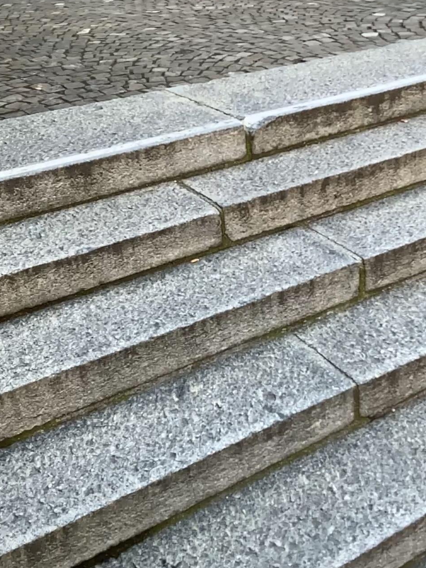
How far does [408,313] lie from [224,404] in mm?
698

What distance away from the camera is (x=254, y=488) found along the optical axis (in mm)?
1805

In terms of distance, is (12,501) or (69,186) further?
(69,186)

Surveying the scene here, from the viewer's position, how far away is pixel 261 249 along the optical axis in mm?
2309

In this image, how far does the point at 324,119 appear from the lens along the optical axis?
9.18 ft

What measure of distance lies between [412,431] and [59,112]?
73.6 inches

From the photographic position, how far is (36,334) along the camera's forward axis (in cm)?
196

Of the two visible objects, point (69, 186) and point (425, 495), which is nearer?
point (425, 495)

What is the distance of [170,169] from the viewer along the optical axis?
8.14 feet

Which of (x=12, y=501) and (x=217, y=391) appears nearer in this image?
(x=12, y=501)

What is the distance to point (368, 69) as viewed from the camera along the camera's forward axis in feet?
10.6

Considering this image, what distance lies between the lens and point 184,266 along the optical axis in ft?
7.35

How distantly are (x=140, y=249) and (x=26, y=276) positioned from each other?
0.36 meters

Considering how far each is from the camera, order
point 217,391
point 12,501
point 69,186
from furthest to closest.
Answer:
1. point 69,186
2. point 217,391
3. point 12,501

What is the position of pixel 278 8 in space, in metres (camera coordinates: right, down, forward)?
(0.45, -1.92, 4.85)

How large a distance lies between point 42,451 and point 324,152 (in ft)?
4.98

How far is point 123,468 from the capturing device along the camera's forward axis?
5.61 feet

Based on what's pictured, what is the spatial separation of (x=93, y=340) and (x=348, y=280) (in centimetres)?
83

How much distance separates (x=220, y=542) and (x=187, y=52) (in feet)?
9.26

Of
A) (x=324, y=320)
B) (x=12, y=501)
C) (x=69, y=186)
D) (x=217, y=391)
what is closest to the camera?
(x=12, y=501)

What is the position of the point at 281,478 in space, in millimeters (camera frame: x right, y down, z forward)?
(175, 498, 1827)

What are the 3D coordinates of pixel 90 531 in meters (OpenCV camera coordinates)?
(-0.28, 0.56, 1.64)

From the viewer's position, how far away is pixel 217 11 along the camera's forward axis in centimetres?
486
